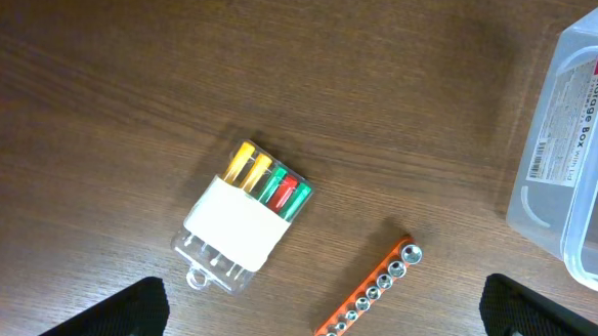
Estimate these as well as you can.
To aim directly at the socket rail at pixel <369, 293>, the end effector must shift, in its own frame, down.
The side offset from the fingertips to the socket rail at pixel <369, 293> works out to 3.4 cm right.
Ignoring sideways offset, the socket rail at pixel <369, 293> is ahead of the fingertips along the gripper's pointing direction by 12.8 cm.
